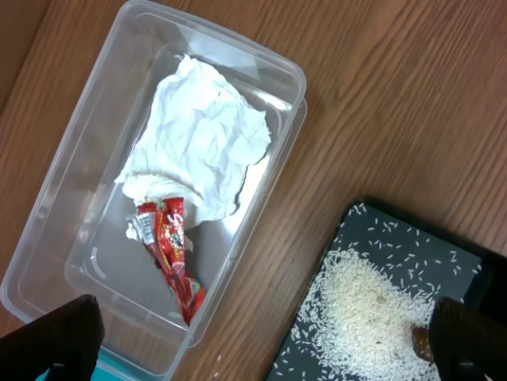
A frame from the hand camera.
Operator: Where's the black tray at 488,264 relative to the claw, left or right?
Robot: right
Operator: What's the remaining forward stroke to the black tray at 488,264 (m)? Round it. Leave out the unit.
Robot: 0.22
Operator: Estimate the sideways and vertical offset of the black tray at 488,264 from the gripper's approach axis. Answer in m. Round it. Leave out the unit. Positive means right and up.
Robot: [0.23, -0.15]
